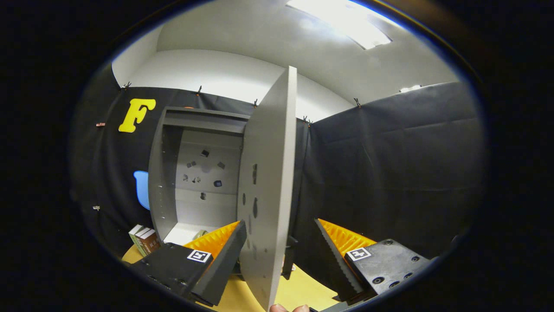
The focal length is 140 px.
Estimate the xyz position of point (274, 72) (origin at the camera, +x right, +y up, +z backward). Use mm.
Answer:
(-70, 1152, -1295)

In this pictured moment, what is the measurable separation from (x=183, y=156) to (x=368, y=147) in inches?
43.61

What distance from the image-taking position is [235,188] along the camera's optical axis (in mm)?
758

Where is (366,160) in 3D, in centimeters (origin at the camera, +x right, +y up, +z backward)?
(54.7, 0.8, -78.2)

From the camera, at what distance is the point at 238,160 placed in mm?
787

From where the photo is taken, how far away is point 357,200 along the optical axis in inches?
30.88

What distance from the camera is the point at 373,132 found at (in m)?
0.757

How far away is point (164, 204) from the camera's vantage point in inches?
17.04

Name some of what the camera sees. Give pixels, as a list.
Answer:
- open cabinet door (268, 182)

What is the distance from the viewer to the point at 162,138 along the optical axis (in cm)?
41.1

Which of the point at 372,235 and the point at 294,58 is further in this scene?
the point at 294,58

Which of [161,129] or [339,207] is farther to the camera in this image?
[339,207]

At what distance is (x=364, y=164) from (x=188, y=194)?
106.4cm

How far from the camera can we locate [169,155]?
1.659ft

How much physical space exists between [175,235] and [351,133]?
126.8cm

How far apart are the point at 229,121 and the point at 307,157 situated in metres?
0.811

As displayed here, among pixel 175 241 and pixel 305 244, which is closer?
pixel 175 241

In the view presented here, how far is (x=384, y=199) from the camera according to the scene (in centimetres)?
62.6
